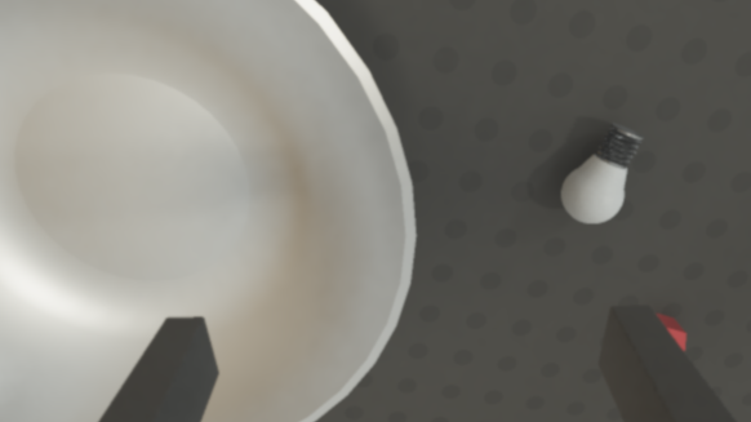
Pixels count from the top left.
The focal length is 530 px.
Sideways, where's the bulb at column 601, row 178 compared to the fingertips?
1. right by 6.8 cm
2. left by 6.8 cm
1. right by 6.8 cm
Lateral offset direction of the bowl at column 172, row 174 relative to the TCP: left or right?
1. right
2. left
2. left
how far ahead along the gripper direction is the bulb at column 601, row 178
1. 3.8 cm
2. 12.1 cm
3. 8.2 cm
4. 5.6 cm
3. 8.2 cm
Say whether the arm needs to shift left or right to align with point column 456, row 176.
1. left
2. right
2. right
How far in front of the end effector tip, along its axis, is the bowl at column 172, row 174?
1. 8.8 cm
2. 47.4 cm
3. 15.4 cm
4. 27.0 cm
1. 8.8 cm
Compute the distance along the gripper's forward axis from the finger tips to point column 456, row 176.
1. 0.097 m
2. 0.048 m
1. 0.097 m
